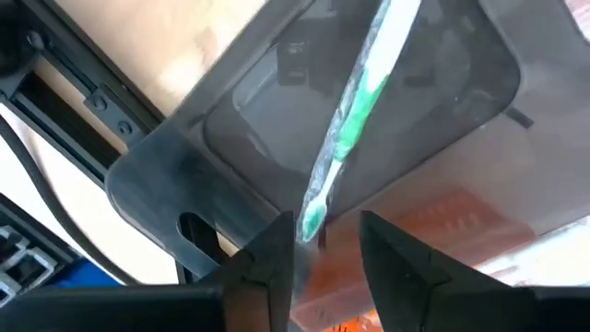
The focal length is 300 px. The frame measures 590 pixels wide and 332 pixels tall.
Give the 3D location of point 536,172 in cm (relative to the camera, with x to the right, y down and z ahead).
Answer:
(15.5, 0.3, 19.2)

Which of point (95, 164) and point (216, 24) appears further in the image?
point (95, 164)

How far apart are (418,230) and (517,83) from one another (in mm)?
117

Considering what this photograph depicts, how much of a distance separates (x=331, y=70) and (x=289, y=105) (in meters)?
0.034

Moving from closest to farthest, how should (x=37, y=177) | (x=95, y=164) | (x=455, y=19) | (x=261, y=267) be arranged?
(x=261, y=267) → (x=455, y=19) → (x=95, y=164) → (x=37, y=177)

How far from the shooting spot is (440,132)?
0.191 meters

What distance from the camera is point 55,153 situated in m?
0.219

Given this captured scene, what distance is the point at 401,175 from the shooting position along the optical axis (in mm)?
210

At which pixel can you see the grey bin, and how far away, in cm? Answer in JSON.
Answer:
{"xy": [277, 157], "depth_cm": 20.9}

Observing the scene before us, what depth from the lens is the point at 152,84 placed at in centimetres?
19.1

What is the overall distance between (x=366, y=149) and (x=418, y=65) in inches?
2.41

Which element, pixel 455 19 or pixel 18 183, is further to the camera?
pixel 18 183

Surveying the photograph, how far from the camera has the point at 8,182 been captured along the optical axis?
9.26 inches

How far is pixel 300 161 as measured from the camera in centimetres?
20.7

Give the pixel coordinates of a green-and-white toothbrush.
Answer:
[355, 111]

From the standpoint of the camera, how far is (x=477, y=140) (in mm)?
189

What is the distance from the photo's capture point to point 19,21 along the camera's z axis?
15.7 centimetres

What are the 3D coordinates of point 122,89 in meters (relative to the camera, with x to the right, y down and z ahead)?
(-0.105, -0.047, 0.177)

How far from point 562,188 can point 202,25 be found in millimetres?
250
